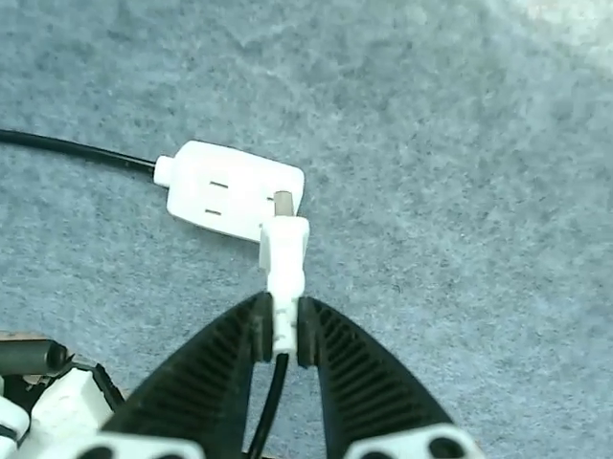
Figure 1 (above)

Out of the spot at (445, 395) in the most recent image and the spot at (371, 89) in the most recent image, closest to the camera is the spot at (371, 89) in the most recent image.
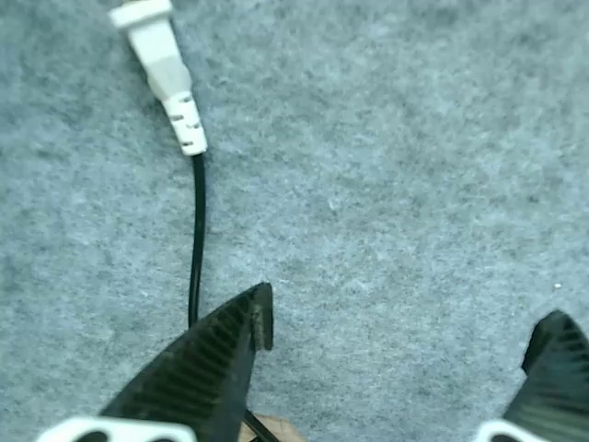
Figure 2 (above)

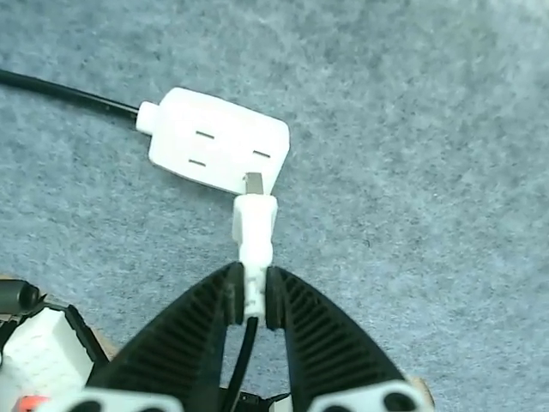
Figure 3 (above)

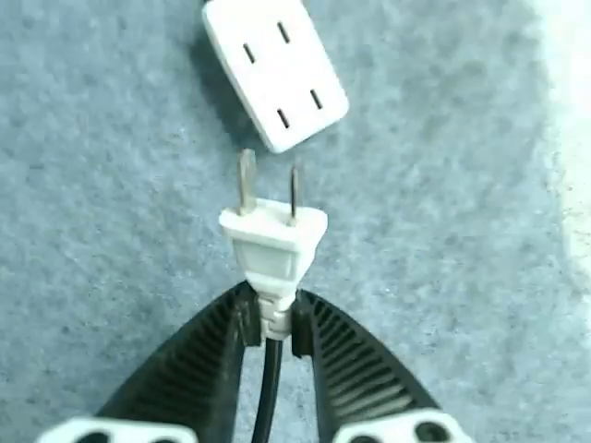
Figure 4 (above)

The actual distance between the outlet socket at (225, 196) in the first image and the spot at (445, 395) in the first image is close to 6.5 inches.
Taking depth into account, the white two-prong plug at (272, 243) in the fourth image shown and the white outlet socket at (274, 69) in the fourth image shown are 2.3 inches apart.
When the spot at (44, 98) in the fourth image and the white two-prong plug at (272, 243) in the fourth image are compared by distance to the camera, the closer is the white two-prong plug at (272, 243) in the fourth image.
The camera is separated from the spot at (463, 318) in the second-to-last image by 8.8 inches.
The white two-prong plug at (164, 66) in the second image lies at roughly 4.1 inches from the camera.
